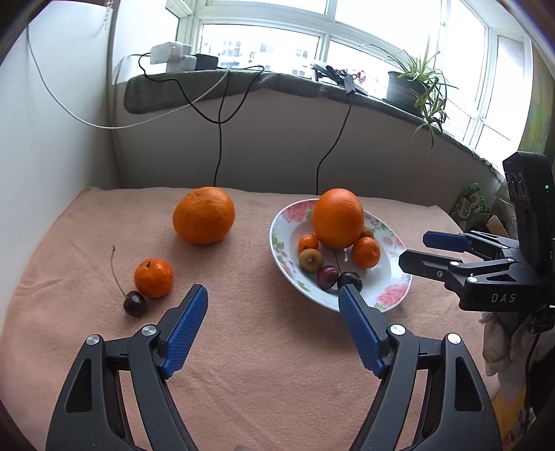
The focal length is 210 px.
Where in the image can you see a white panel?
(52, 138)

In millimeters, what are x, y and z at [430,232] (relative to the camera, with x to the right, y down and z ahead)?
(172, 2, 187)

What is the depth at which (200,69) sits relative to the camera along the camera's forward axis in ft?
1.129

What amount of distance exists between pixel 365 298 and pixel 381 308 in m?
0.026

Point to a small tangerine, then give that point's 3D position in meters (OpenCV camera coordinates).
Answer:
(153, 278), at (-0.109, 0.043, 0.169)

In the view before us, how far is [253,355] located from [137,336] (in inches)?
4.59

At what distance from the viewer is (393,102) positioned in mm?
456

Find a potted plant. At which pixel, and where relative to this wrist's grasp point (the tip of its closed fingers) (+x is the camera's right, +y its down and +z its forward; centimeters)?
(415, 83), offset (36.0, -40.8, 21.9)

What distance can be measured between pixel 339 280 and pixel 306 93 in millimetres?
366

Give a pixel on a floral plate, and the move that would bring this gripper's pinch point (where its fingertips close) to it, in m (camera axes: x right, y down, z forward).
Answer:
[392,294], offset (0.126, 0.032, 0.062)

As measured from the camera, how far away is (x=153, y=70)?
0.328m

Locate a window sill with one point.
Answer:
[278, 83]

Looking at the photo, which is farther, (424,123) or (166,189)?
(424,123)

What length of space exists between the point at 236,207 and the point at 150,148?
0.919 feet

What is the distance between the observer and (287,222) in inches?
10.11

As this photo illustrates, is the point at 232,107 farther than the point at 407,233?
Yes

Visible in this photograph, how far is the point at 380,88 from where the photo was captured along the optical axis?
947 millimetres

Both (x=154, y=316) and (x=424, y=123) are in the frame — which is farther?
(x=424, y=123)

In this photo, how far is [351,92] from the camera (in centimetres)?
36.0

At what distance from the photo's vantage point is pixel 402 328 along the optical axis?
0.070m

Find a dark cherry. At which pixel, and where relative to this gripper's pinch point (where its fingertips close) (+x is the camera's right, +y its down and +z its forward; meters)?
(135, 304), offset (-0.124, 0.032, 0.025)

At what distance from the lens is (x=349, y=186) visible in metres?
0.522

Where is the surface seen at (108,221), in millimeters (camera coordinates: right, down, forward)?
(-238, -13, 242)
